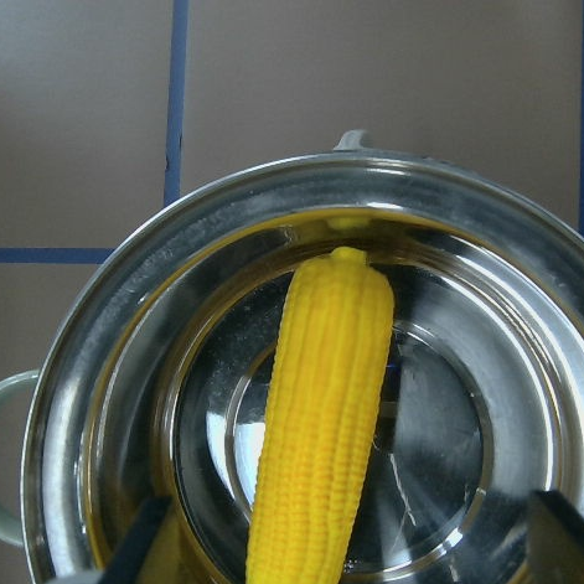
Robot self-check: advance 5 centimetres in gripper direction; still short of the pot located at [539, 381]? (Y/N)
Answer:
Y.
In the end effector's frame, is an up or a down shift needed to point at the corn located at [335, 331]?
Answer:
Up.
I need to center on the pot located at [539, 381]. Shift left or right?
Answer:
Right.
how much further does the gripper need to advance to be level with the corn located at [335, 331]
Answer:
Approximately 0.080 metres.
